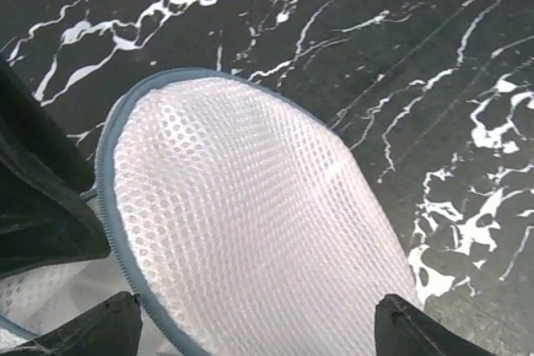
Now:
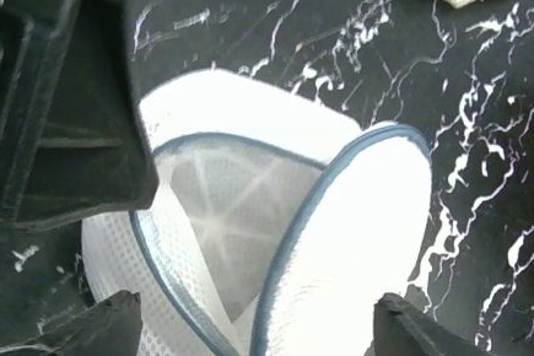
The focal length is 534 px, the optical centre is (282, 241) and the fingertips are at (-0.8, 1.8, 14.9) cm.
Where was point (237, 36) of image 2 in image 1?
[418, 38]
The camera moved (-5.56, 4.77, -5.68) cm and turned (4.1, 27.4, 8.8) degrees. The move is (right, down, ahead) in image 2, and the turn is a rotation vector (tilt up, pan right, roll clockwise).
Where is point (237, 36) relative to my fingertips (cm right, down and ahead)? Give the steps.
In image 1: (418, 38)
Lens distortion: small
Corrected for the turn = (418, 38) rotated by (-4.1, -27.4, -8.8) degrees = (129, 81)
Shift in x = 129 - 237 = -108 px
Pixels from centre = 129 - 282 = -153 px
Depth = (focal length * move right - pixels from centre * move ahead) / shift = (534 * (-5.56) - (-153) * (-5.68)) / (-108) = (-2969.04 - 869.04) / (-108) = -3838.08 / (-108) = 35.5 cm
Right of the camera = (x - centre x) * depth / focal length = (237 - 282) * 35.5 / 534 = -3.0 cm
Down from the camera = (y - centre y) * depth / focal length = (36 - 241) * 35.5 / 534 = -13.6 cm
Offset = (right, down, depth) - fingertips = (-3.0, -13.6, 35.5) - (-0.8, 1.8, 14.9) = (-2.2, -15.4, 20.6) cm
Between the fingers? no
